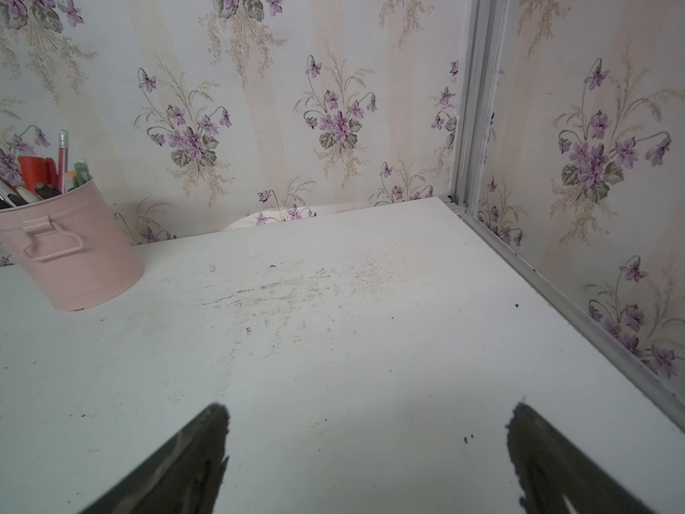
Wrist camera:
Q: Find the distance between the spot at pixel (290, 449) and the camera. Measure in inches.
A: The depth is 8.0 inches.
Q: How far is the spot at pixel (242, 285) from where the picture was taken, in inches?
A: Somewhere near 14.0 inches.
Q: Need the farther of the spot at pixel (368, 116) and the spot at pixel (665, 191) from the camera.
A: The spot at pixel (368, 116) is deeper.
